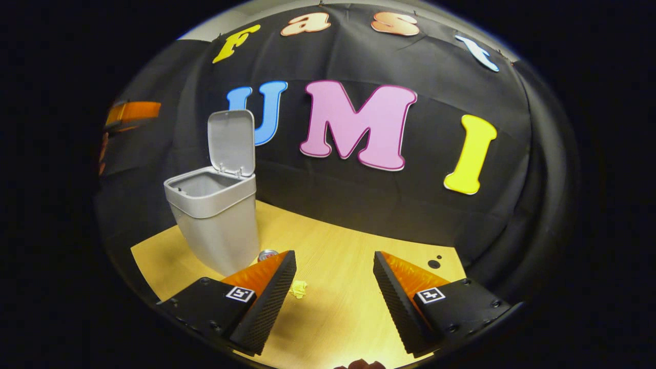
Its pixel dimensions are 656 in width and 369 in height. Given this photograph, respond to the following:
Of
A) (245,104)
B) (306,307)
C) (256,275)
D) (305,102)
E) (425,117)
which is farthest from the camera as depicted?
(245,104)

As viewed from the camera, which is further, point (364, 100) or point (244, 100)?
point (244, 100)

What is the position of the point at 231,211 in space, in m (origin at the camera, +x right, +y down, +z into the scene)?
(-0.219, 0.056, 0.317)

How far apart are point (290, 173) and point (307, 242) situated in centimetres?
31.2

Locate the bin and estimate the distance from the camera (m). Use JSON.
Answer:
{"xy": [218, 220], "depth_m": 0.281}

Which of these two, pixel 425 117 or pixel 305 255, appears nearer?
pixel 425 117

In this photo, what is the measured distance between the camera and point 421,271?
0.097m

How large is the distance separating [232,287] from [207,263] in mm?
449

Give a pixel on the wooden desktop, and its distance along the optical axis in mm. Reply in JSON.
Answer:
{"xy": [338, 256], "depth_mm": 515}

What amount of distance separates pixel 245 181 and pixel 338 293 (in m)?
0.408

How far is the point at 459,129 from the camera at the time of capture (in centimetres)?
35.9

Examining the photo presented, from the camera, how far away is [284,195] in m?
0.720

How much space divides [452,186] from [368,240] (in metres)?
0.390

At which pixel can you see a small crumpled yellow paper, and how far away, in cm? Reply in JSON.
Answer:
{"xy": [298, 289], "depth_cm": 35.0}

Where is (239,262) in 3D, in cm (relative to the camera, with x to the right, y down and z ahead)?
(-25.4, 23.3, 36.8)

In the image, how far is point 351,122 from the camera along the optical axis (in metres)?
0.470

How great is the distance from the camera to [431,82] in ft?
1.090

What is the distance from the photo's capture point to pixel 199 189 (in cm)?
38.0

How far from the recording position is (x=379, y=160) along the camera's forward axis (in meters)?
0.494

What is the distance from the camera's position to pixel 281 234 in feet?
1.956
